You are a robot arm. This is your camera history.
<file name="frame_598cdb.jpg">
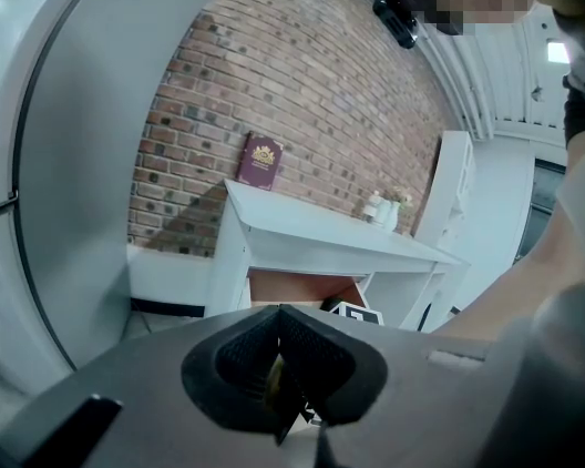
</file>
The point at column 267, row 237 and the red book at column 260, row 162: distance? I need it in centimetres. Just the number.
52.5
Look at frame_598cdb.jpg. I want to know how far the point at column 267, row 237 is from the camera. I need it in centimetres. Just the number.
23.0
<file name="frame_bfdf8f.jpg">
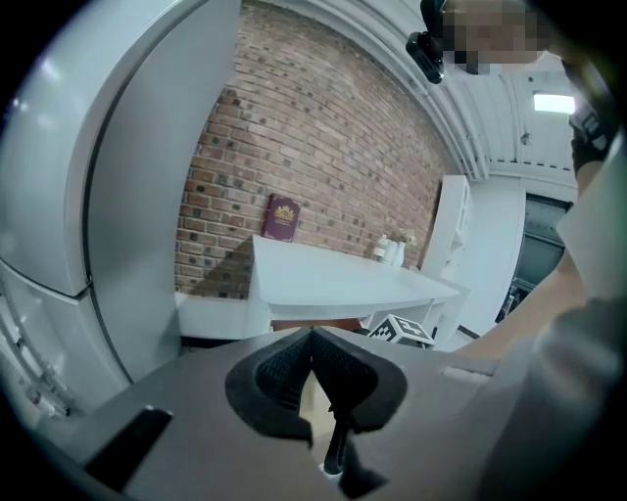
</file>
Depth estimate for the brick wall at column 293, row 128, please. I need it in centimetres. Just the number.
65.7
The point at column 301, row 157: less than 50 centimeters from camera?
no
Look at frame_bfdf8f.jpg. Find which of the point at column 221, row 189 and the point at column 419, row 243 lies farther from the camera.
point at column 419, row 243
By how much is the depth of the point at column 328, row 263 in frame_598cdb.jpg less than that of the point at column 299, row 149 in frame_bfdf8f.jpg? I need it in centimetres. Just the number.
40.0
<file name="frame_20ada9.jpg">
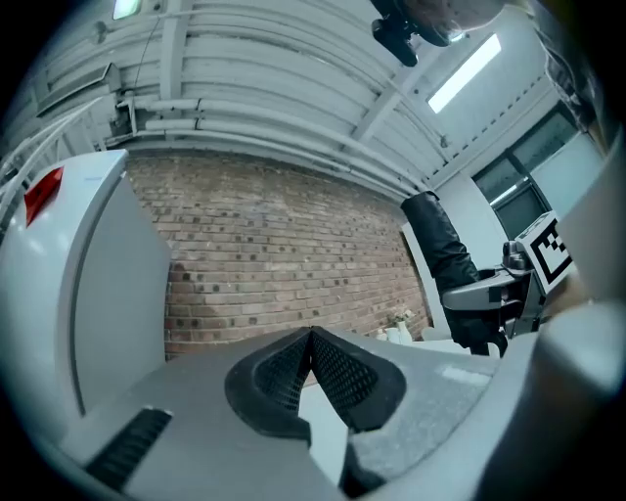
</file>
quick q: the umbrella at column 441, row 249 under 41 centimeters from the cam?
yes
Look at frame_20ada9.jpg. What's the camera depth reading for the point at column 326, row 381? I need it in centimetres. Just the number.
8.0
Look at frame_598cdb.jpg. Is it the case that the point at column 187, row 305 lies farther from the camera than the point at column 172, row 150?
yes
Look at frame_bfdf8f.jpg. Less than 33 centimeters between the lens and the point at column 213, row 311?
no
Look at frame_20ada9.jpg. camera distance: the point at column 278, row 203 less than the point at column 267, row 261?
no
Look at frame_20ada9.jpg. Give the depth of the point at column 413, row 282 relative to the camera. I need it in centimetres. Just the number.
142.5
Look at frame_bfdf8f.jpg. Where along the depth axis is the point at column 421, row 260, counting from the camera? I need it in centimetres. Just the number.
153.1
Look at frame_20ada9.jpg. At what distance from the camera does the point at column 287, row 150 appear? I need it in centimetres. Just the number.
121.2
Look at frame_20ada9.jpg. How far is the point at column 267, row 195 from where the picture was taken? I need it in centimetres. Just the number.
109.1
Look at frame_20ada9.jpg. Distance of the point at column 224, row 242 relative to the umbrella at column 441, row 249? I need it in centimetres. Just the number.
94.7
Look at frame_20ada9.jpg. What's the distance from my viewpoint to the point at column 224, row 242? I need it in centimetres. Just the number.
80.4
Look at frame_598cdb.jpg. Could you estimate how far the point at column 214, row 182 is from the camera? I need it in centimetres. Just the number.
64.1
